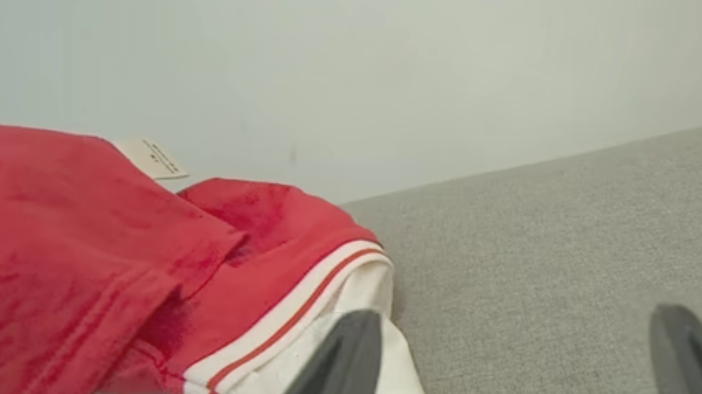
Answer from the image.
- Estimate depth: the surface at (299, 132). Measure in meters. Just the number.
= 0.684
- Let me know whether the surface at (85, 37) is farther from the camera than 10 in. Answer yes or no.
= Yes.
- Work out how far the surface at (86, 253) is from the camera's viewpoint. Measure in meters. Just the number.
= 0.284
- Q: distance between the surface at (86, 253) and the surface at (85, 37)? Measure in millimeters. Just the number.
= 445
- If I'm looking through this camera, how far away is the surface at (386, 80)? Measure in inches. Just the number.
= 25.8
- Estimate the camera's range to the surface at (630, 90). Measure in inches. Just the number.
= 24.5
